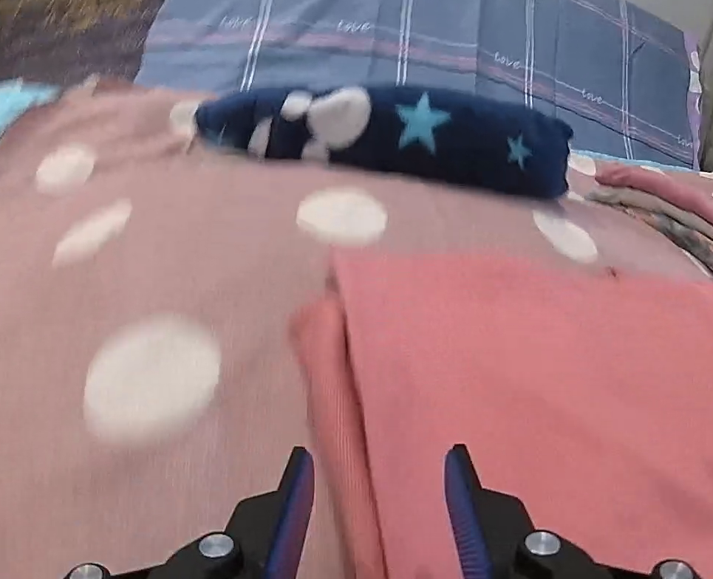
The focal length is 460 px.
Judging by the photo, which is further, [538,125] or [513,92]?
[513,92]

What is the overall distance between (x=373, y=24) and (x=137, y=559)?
101.4 cm

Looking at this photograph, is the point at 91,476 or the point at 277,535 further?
the point at 91,476

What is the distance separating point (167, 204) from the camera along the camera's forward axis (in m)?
0.340

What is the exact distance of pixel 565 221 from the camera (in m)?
0.403

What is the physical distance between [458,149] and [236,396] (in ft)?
1.031

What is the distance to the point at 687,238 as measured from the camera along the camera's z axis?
1.360ft

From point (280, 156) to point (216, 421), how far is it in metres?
0.329

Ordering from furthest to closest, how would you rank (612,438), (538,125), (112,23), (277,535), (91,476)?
(112,23) → (538,125) → (612,438) → (91,476) → (277,535)

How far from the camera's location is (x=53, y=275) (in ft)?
0.874

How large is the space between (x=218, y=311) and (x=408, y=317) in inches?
4.10

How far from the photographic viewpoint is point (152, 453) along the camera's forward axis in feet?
0.543

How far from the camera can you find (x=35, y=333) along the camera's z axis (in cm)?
21.9

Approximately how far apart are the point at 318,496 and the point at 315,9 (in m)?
0.986

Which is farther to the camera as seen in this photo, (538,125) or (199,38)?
(199,38)

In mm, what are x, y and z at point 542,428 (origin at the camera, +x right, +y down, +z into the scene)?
(86, 63, 189)

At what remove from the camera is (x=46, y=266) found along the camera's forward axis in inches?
10.85

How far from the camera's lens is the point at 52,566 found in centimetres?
11.7

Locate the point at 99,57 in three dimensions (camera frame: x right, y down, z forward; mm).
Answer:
(-558, -518, 776)

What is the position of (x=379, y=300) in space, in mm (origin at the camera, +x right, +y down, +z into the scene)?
(13, 6, 254)

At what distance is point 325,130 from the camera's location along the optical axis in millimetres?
428

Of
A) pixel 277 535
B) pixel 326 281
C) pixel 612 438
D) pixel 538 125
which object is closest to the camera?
pixel 277 535

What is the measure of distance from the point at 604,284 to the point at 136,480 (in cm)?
32.6
